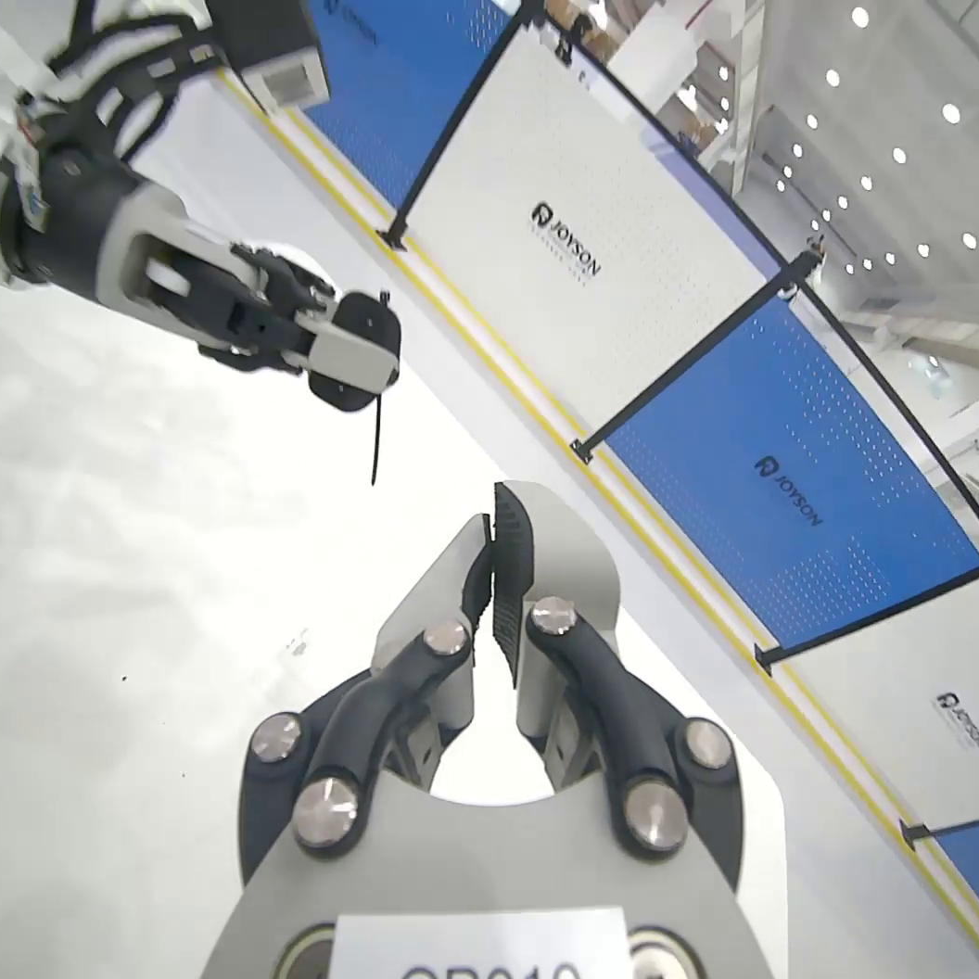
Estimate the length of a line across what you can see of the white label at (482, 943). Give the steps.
True span: about 3.1 cm
Opposite edges: (335, 943), (628, 943)
Span in pixels = 628 - 335 = 293 px
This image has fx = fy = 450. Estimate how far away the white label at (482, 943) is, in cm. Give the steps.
Distance from the camera = focal length * true span / span in pixels = 450 * 3.1 / 293 = 4.8 cm
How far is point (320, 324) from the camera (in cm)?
19.8
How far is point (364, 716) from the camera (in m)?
0.068
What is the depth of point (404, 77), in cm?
166.9
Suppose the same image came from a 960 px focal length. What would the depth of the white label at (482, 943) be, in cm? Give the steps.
Distance from the camera = focal length * true span / span in pixels = 960 * 3.1 / 293 = 10.2 cm
